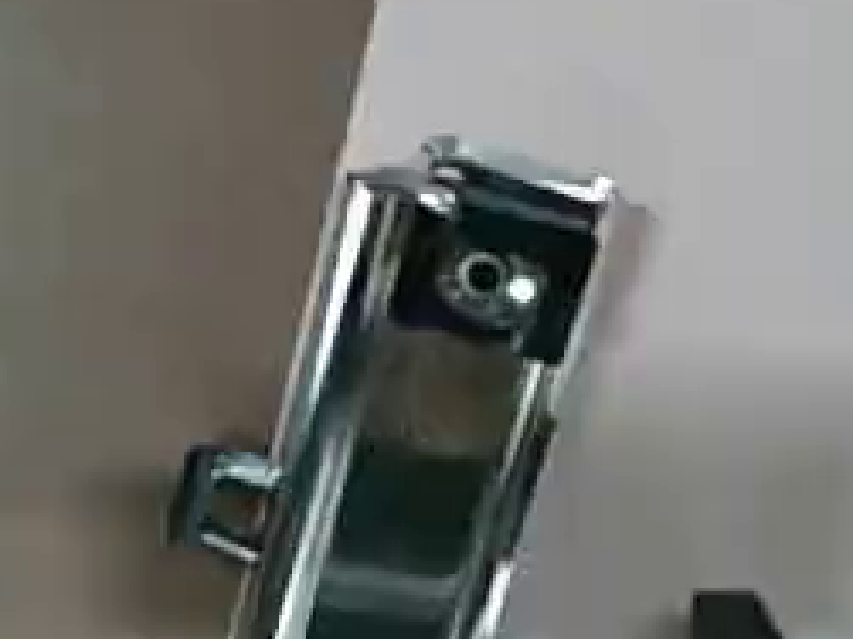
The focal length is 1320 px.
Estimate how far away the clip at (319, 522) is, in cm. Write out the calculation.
Real size: about 4.0 cm
Endpoints: (182, 482), (508, 579)
Apparent size = sqrt((508 - 182)^2 + (579 - 482)^2) = 340 px
Depth = focal length * real size / apparent size = 1320 * 4.0 / 340 = 15.5 cm
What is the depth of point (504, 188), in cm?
14.2
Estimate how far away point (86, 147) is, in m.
0.156
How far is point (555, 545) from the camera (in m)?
0.155
